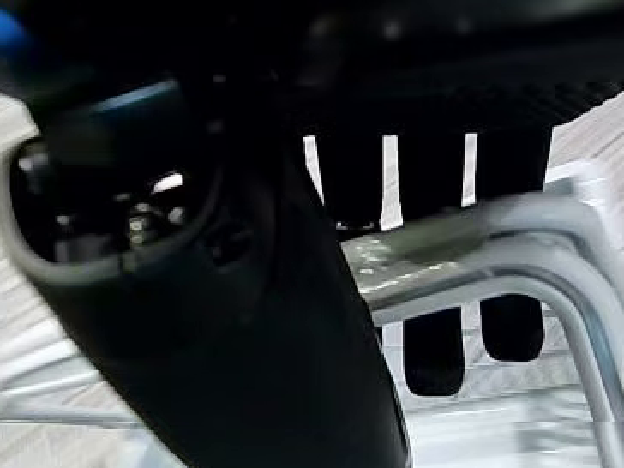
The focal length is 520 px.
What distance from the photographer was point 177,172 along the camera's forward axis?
0.059 m

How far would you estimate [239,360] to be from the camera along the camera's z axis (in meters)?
0.059

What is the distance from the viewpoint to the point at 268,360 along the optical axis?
2.37 inches

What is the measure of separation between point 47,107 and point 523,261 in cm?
8.0

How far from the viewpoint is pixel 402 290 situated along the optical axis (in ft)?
0.326

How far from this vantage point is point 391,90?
0.060 meters

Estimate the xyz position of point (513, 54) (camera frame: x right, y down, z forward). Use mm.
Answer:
(22, -19, 56)

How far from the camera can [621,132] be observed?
46.07 inches

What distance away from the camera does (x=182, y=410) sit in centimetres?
6.2

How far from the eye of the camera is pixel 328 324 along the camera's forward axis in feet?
0.209

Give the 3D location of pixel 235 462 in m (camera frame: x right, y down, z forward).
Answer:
(-0.010, 0.030, 0.067)

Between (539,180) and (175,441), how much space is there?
3.40 inches

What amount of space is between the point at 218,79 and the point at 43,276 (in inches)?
1.06

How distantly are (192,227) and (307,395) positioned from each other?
0.083ft

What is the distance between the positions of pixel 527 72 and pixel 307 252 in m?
0.032

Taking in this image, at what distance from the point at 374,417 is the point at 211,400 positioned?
0.079 feet

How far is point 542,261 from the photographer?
98 millimetres

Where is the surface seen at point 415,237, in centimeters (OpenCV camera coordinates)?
(2.1, 0.1, 10.3)
